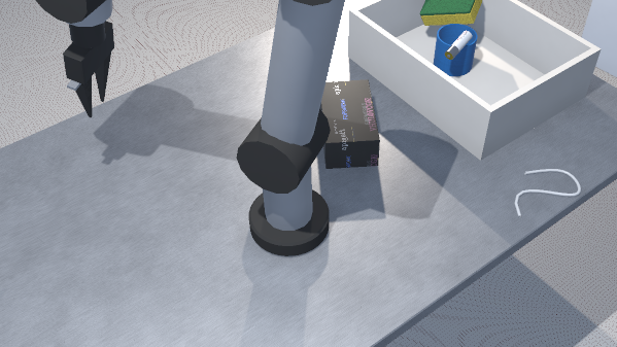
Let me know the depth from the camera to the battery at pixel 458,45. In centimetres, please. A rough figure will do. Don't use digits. one hundred forty-one centimetres
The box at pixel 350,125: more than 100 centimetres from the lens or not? yes
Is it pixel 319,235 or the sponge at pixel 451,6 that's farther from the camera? the sponge at pixel 451,6
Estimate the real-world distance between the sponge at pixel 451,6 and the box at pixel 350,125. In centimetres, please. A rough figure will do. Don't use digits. thirty-nine centimetres
